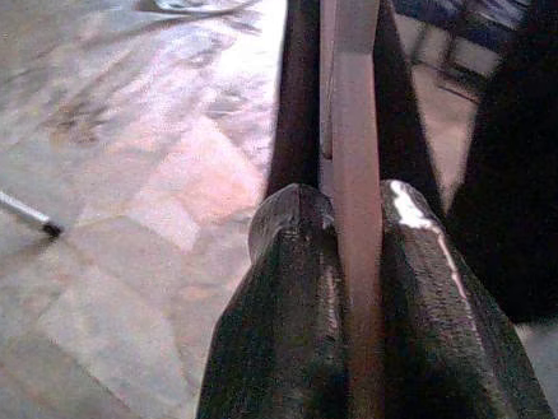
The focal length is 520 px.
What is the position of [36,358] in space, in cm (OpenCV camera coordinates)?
(-38.0, 23.2, 85.5)

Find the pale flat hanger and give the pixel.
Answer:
(350, 60)

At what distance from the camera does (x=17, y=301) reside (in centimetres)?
90.9

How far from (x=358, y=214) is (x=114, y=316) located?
2.981 ft

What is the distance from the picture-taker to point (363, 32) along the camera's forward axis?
0.257 feet

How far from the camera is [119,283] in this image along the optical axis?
958mm

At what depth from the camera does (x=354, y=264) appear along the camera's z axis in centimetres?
7.0

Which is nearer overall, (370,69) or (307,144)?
(370,69)

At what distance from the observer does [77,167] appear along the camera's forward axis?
113.3 centimetres

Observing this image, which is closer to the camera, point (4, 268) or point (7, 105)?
point (4, 268)

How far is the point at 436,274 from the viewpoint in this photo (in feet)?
0.215

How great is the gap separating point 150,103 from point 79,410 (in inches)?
30.34

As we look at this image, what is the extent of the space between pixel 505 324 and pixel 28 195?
112.7cm

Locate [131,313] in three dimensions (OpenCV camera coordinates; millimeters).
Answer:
(-251, 178, 922)

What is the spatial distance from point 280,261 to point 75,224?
1.038m

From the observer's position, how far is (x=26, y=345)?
864mm

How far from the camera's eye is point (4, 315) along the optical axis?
2.923 ft

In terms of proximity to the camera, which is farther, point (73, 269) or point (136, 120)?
point (136, 120)
